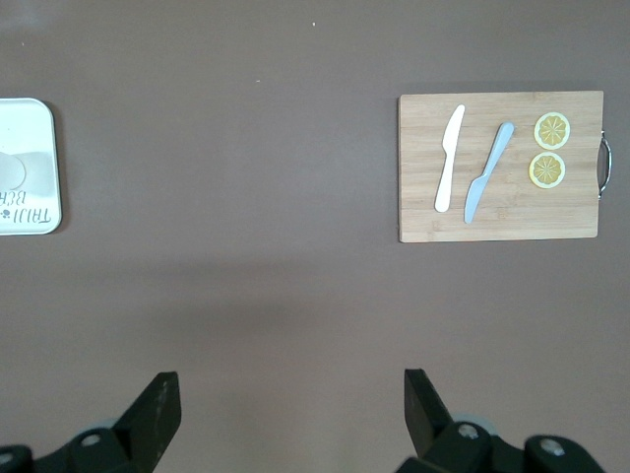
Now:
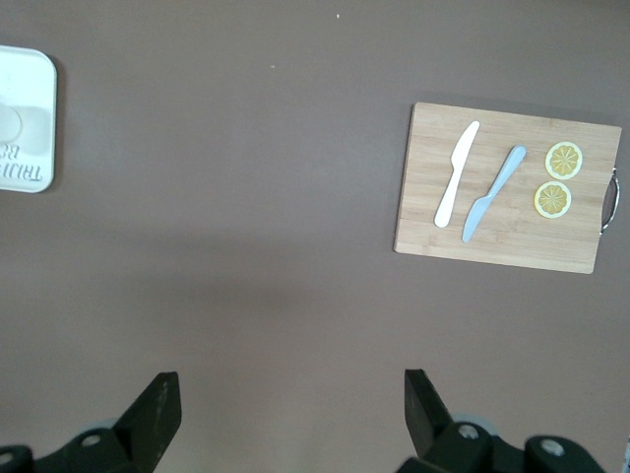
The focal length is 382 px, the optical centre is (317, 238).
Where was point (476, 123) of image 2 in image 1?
[462, 107]
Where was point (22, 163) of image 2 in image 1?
[30, 207]
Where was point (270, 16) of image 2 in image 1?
[248, 33]
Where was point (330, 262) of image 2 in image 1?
[339, 261]
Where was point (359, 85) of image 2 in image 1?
[343, 86]
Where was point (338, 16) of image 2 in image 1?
[314, 24]
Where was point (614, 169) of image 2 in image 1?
[603, 132]
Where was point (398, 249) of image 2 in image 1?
[403, 240]
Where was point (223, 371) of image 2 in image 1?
[250, 382]
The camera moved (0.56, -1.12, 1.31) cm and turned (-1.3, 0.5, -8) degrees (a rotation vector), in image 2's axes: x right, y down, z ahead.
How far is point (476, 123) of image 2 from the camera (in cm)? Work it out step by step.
Match in image 1: (462, 107)
Lens distortion: small
Corrected for the turn = (462, 107) rotated by (1.3, -0.5, 8) degrees = (477, 119)
Shift in y = 119 − 123 = -4 px, too small to triangulate
Depth by eye ≈ 59.2 cm
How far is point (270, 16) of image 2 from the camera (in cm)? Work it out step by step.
Match in image 1: (248, 33)
Lens distortion: small
Corrected for the turn = (248, 33) rotated by (1.3, -0.5, 8) degrees = (274, 13)
Shift in x = 274 − 270 = 4 px, too small to triangulate
Depth by eye ≈ 58.8 cm
